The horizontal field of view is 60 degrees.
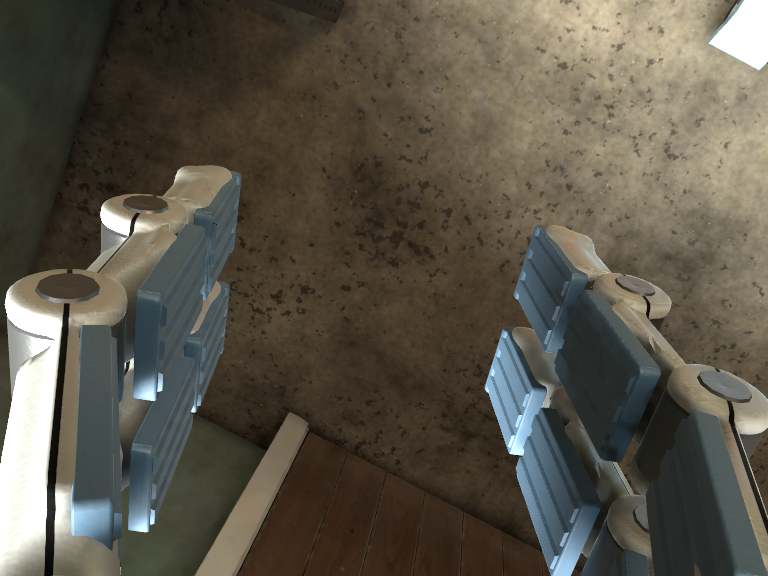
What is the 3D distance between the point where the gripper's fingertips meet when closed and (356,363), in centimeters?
130.1

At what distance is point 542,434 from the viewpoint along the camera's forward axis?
0.444 feet

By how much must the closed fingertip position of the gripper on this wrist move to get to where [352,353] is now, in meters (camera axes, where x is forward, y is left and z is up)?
(1.284, 0.066, -0.132)

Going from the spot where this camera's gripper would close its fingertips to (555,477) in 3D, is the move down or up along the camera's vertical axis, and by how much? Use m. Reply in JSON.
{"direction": "down", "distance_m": 0.028}

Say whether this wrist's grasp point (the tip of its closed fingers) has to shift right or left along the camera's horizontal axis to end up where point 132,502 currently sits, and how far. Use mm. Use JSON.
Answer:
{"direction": "left", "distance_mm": 40}

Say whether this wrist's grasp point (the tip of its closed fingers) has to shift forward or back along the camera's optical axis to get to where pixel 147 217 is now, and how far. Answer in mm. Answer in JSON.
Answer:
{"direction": "back", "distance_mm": 33}

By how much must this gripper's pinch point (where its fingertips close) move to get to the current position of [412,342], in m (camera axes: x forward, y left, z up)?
(1.257, -0.062, -0.107)

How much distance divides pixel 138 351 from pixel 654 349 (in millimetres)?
83

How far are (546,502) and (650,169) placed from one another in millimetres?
1225

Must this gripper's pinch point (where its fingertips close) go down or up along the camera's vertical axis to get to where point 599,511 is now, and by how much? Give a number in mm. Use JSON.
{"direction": "down", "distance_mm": 31}

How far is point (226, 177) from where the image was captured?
0.14 m

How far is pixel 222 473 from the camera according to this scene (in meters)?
1.41

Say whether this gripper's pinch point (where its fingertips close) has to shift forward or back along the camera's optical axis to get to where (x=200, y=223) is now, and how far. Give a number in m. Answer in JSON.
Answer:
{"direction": "back", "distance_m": 0.022}

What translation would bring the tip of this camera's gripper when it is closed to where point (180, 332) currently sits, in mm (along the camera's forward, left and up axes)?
(-36, 32, 0)

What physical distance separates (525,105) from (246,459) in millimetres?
945

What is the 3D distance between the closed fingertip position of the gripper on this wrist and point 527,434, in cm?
4.3

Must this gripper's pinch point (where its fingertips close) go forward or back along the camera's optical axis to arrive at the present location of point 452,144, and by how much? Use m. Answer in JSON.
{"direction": "forward", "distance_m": 1.123}

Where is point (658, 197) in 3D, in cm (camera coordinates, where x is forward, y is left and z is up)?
(124.7, -51.2, 16.9)

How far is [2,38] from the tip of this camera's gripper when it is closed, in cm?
113.7

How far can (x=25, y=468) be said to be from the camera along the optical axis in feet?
0.22
